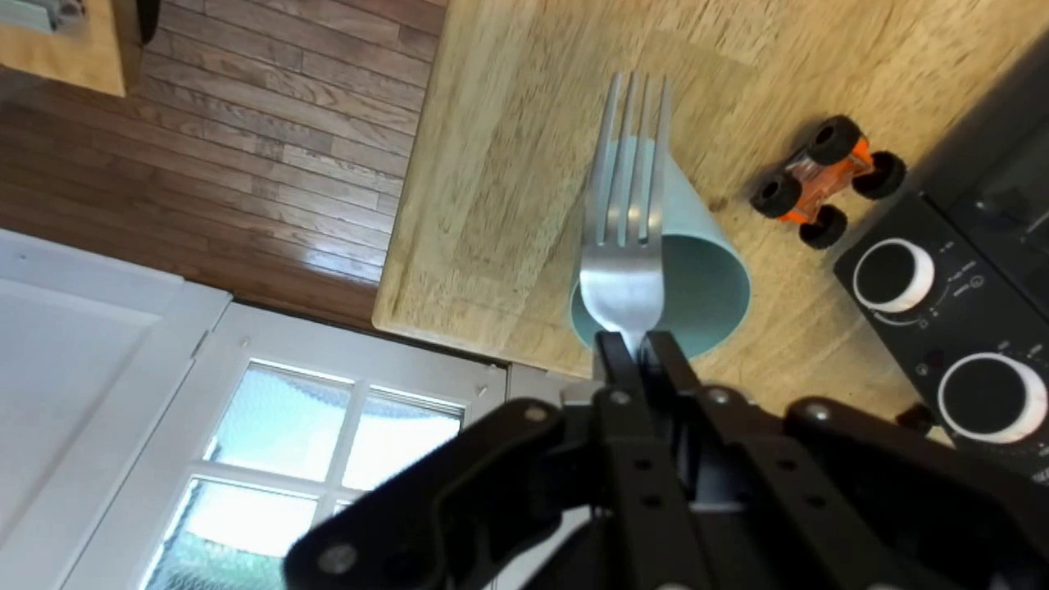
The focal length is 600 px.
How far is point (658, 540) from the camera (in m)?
0.08
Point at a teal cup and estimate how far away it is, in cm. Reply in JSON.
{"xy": [705, 271], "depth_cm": 32.6}
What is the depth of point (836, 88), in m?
0.35
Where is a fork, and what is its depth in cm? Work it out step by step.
Pixel: (620, 259)
Edges: (584, 213), (662, 216)
Size in pixels = sqrt((662 - 584)^2 + (216 - 213)^2) = 78 px
Actual size ≈ 2.5 cm
Depth = focal length * actual size / size in pixels = 600 * 2.5 / 78 = 19.2 cm
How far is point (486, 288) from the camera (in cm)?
46.6
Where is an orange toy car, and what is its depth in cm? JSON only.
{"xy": [836, 161], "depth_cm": 33.6}
